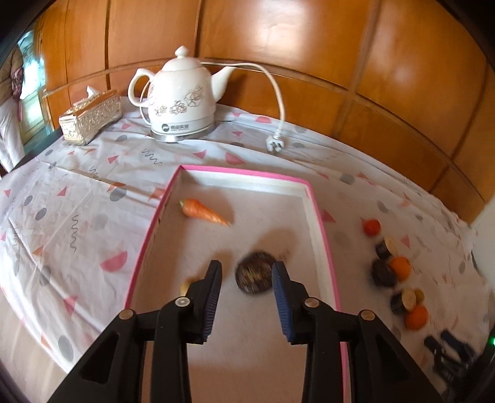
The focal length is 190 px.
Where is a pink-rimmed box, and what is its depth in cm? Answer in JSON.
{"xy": [319, 223], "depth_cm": 21.2}
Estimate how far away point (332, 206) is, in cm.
28.2
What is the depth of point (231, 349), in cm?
13.7
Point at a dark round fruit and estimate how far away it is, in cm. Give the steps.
Pixel: (255, 272)
Edges: (250, 295), (258, 250)
Apparent size = sqrt((258 - 250)**2 + (295 - 250)**2) = 46 px
Actual size ~ 4.3 cm
Depth = focal length * actual size / apparent size = 190 * 4.3 / 46 = 17.8 cm
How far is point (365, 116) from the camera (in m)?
0.340
